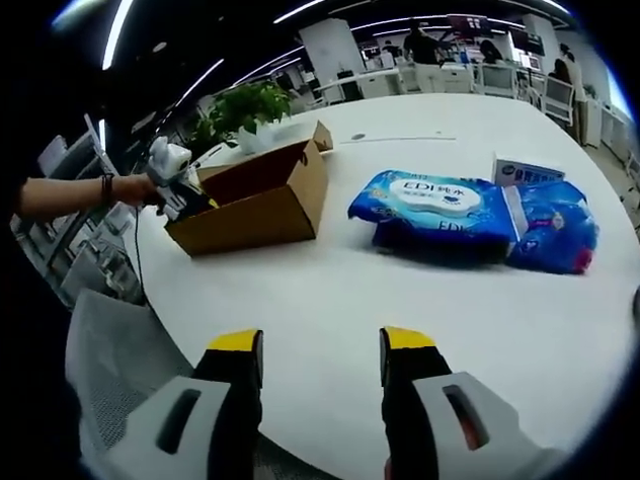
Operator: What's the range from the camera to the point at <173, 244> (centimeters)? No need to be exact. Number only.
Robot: 48
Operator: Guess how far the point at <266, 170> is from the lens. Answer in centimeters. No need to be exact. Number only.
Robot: 39
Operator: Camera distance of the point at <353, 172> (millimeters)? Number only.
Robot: 385
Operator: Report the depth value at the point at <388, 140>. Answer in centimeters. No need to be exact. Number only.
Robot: 44
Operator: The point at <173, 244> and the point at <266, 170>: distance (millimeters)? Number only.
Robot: 336
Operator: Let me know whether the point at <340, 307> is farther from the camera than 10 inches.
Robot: No
